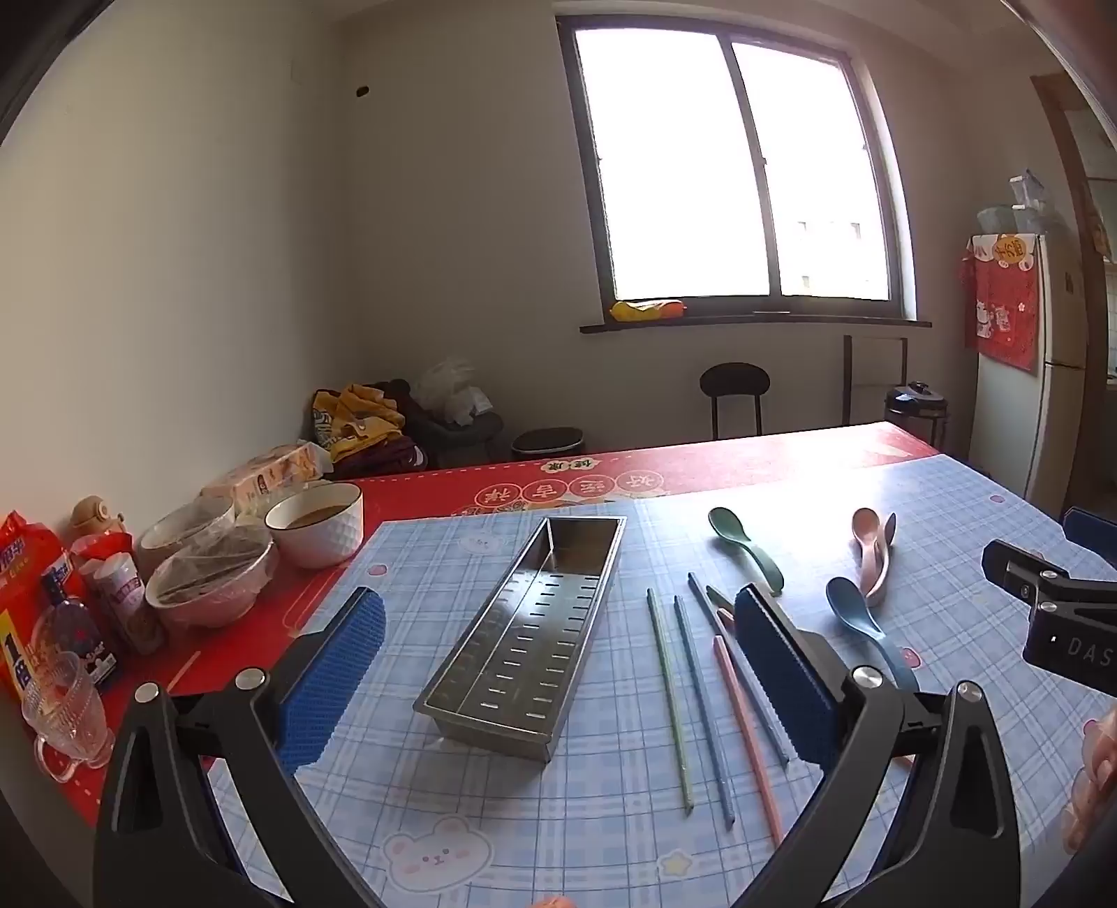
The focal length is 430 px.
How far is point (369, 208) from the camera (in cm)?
124.9
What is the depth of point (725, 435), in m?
1.445
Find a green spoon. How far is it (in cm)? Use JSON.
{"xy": [727, 524], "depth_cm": 46.3}
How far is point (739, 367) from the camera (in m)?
1.326
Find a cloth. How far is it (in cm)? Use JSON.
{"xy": [358, 418], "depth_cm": 105.8}
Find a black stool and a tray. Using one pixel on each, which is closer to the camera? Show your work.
Black stool: at (541, 443), depth ≈ 135.7 cm
Tray: at (502, 691), depth ≈ 29.7 cm
Depths: 29.7 < 135.7
Closer to the camera: tray
